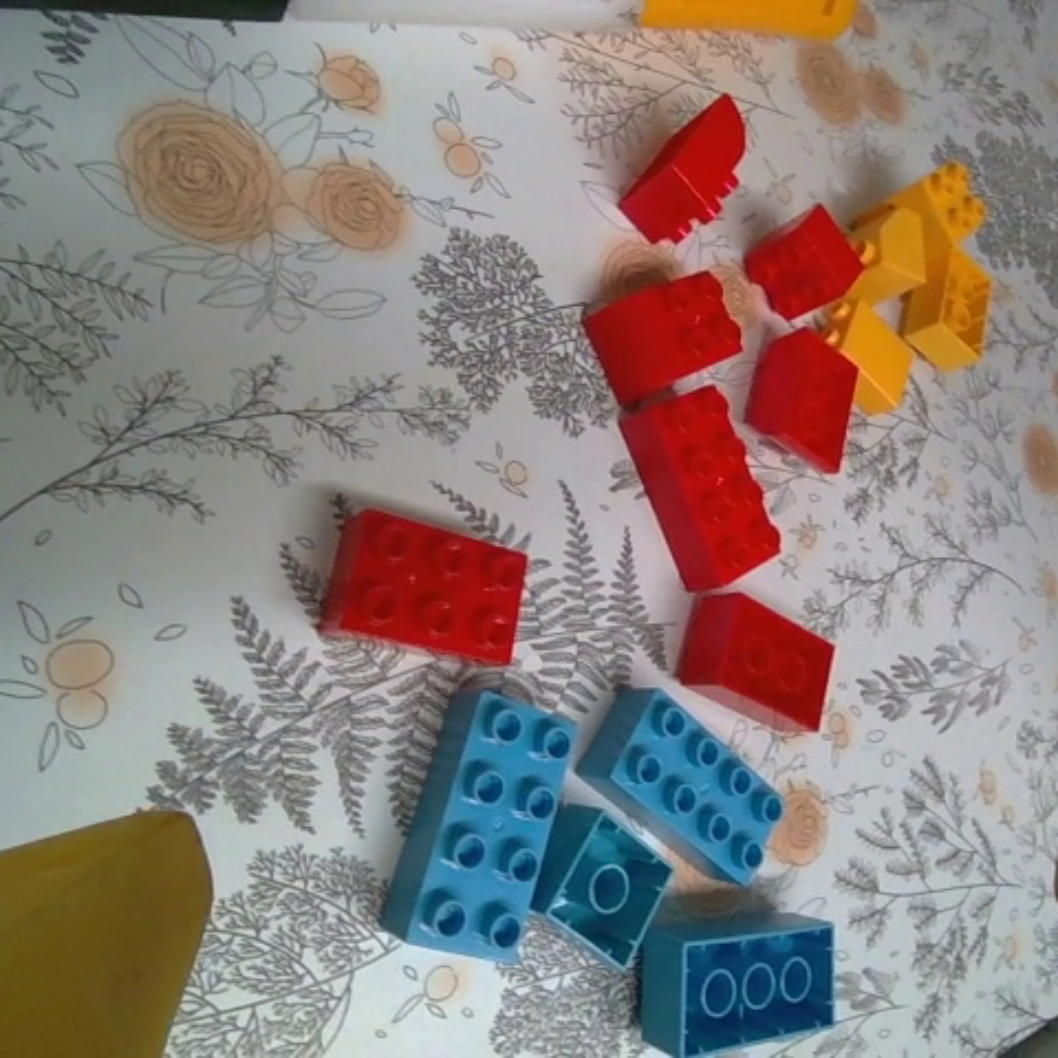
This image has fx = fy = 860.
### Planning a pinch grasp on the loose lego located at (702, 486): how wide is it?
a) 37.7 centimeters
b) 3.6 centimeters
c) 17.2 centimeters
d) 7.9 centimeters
b

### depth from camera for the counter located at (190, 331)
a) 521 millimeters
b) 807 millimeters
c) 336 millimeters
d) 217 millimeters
d

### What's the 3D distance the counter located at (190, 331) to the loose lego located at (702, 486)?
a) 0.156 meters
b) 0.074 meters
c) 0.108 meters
a

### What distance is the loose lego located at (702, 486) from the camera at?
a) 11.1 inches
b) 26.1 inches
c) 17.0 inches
a

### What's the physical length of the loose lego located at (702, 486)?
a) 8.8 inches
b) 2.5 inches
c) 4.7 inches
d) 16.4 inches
b

